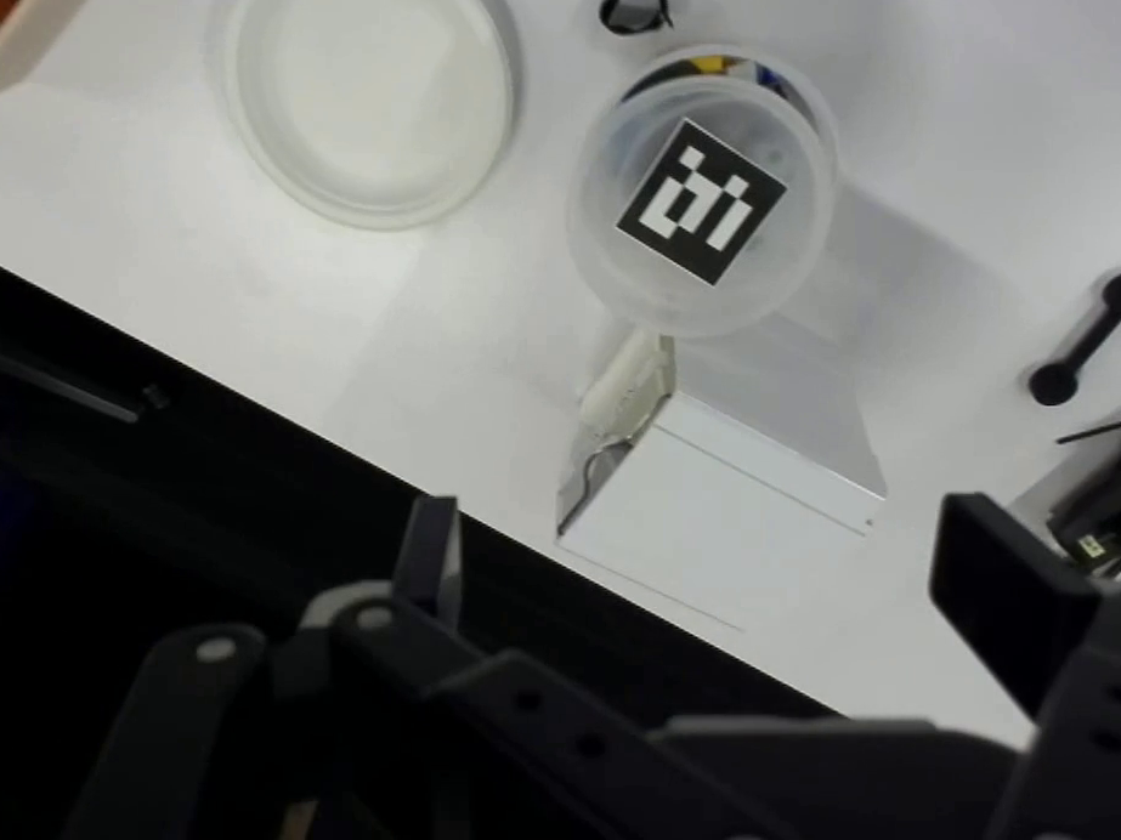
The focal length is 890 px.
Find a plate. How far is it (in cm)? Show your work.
Position in the image: (369, 89)
Edges: (226, 98), (516, 98)
Size in pixels = 516 - 226 = 290 px
Real size ~ 15.2 cm
Depth = focal length * real size / size in pixels = 890 * 15.2 / 290 = 46.6 cm
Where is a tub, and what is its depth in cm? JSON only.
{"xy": [650, 276], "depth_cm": 42.3}
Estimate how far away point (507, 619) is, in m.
1.911
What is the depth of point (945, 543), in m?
0.157
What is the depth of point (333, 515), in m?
1.781
